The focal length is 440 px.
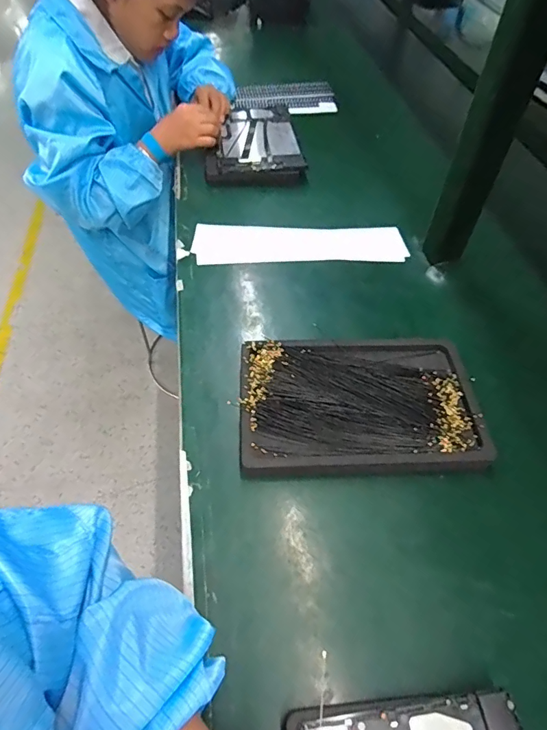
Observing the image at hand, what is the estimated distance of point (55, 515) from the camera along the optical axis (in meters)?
0.283

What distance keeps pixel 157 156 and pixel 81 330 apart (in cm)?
92.2

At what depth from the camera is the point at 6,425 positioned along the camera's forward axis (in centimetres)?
127.9

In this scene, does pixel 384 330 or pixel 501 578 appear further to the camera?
pixel 384 330

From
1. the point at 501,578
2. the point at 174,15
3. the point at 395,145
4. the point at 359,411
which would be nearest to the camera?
the point at 501,578

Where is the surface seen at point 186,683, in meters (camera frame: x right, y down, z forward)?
(-0.049, 0.180, 0.250)

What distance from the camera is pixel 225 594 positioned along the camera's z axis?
14.41 inches

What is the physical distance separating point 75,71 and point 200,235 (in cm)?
31.2

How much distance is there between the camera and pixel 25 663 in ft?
0.694

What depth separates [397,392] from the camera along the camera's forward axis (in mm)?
470

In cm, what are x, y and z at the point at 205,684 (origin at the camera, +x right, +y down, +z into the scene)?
(-3.9, 18.3, 25.4)

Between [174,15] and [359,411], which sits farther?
[174,15]

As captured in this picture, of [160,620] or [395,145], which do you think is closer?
[160,620]

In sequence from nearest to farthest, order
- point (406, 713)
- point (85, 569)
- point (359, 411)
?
1. point (85, 569)
2. point (406, 713)
3. point (359, 411)

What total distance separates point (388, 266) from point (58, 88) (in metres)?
0.551

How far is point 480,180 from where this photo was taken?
1.709 ft

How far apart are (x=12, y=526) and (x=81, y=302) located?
144.2 centimetres

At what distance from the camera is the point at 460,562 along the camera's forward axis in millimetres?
385

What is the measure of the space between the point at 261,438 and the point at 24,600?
0.828ft

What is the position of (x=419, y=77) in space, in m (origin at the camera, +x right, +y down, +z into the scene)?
(0.727, -1.431, 2.206)

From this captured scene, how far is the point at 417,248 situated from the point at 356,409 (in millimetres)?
323

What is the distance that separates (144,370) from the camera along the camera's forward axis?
1.395 metres

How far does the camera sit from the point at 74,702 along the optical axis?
0.229 m
